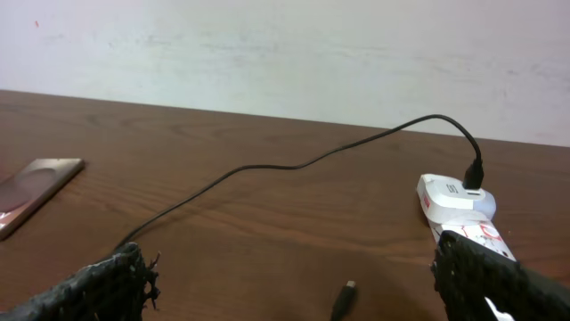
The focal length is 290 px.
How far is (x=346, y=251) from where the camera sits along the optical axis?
0.313 meters

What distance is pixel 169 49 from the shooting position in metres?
0.601

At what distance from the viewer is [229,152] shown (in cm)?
49.5

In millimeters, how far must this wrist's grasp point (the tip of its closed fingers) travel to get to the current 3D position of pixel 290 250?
228

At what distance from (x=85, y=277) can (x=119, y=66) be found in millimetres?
696

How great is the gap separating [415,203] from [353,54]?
296mm

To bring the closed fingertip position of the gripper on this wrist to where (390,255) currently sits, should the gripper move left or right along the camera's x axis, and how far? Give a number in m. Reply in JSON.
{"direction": "right", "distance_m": 0.116}

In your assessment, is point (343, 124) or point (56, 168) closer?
point (56, 168)

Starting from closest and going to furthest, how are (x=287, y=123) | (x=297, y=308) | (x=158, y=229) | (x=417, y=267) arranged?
(x=297, y=308)
(x=417, y=267)
(x=158, y=229)
(x=287, y=123)

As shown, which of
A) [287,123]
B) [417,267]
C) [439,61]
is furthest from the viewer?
[287,123]

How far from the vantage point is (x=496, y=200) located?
396 mm

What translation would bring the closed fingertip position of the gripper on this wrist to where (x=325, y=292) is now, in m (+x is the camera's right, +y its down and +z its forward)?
(0.041, 0.090, 0.175)

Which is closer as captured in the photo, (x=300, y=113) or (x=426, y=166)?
(x=426, y=166)

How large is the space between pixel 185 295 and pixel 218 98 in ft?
1.492

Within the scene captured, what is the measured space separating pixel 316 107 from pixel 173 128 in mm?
292

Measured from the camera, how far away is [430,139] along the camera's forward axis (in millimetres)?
558

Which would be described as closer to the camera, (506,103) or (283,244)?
(283,244)

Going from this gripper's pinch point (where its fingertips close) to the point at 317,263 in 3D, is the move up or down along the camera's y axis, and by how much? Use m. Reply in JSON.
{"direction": "down", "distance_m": 0.073}

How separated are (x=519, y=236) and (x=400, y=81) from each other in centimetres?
31.7

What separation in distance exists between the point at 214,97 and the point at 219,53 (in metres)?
0.096

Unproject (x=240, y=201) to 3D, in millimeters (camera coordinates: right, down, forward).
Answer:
(-55, 55, 383)

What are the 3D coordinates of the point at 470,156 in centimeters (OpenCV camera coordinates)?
(33.0, -0.5, 50.2)

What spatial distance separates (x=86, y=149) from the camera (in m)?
0.494

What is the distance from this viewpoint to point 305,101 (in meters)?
0.599

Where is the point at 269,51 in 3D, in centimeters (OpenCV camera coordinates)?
(-2.5, -21.0, 56.1)

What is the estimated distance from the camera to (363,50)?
526 mm

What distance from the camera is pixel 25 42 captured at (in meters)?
0.664
